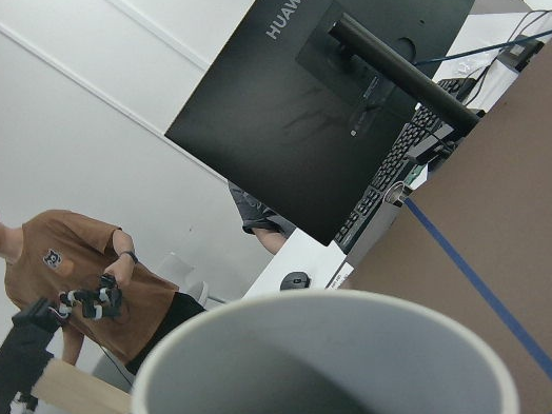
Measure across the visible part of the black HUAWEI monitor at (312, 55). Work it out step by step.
Physical size ≈ 31.6 cm
Edges: (247, 11), (407, 119)
Size in the image = √((407 - 247)² + (119 - 11)²) = 193 px
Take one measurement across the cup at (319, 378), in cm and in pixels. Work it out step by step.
Physical size ≈ 8.7 cm
Edges: (137, 378), (511, 378)
Size in the image = 511 - 137 = 374 px
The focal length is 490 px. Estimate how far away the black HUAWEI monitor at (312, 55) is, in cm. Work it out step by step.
Depth = focal length · physical size / size in the image = 490 · 31.6 / 193 = 80.2 cm
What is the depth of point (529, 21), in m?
0.942
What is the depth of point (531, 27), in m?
0.917
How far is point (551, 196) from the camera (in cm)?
47.4
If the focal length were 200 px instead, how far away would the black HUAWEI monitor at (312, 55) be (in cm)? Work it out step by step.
Depth = focal length · physical size / size in the image = 200 · 31.6 / 193 = 32.7 cm
